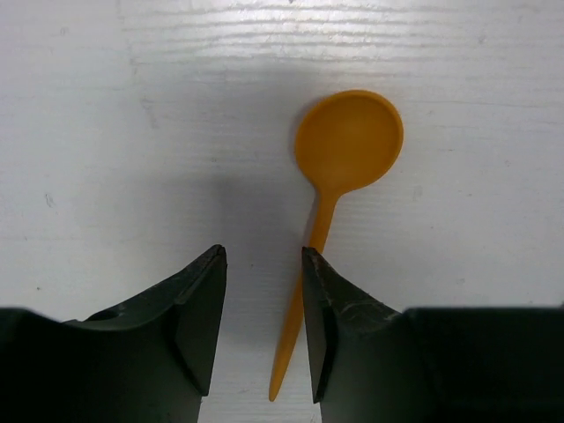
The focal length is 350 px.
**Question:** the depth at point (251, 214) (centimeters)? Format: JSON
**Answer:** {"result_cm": 16.0}

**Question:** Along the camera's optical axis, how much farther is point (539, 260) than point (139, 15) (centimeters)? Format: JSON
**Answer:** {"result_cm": 3.8}

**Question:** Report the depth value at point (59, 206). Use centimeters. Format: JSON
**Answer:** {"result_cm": 16.0}

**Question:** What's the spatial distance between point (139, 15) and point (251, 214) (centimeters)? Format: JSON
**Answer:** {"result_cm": 9.1}

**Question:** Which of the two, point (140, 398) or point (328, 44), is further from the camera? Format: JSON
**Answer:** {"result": "point (328, 44)"}

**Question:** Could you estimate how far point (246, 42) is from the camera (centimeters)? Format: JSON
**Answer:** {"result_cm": 13.3}

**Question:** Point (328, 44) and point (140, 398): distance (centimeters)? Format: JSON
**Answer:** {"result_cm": 12.9}

